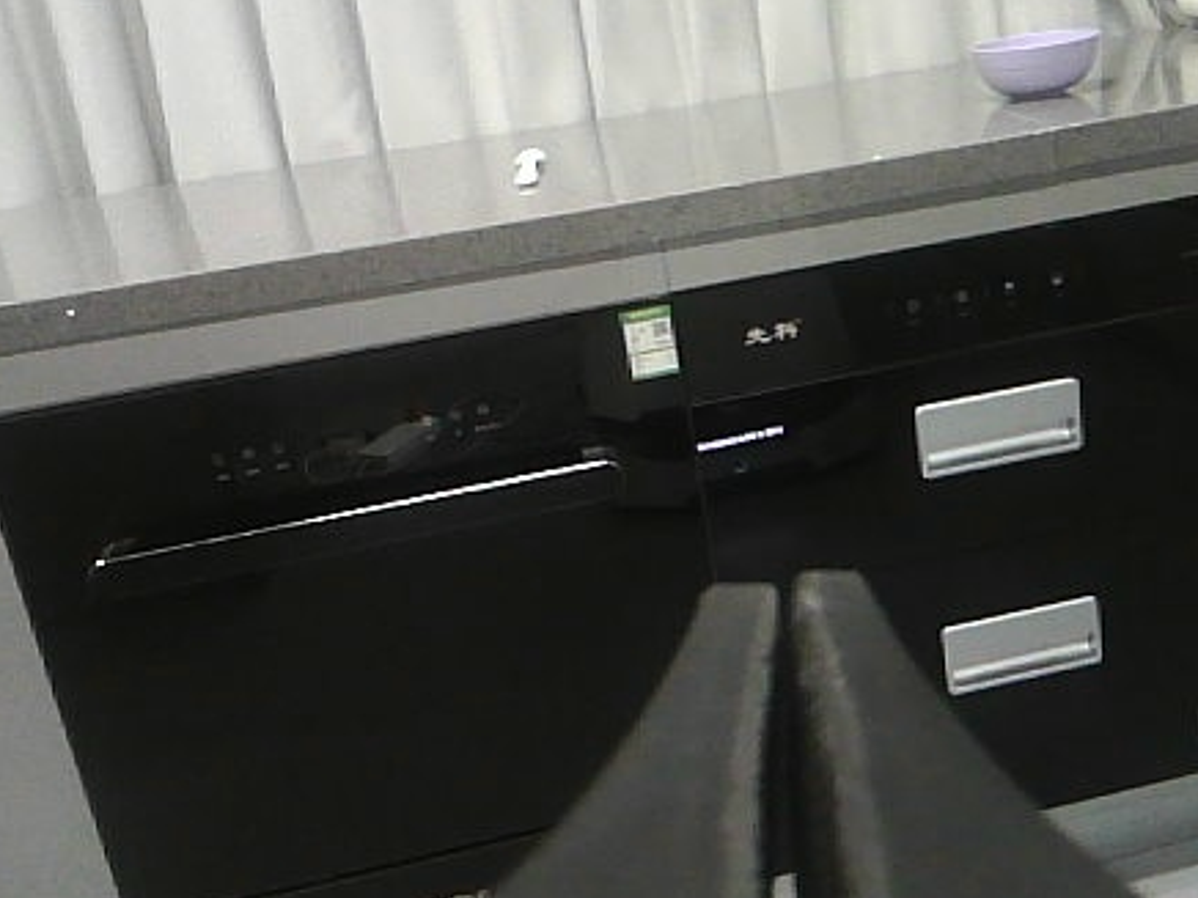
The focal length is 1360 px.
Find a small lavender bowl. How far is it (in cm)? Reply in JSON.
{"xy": [1029, 67], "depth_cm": 137.1}
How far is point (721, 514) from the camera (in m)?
1.284
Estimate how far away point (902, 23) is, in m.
1.829
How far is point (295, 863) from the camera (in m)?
1.289
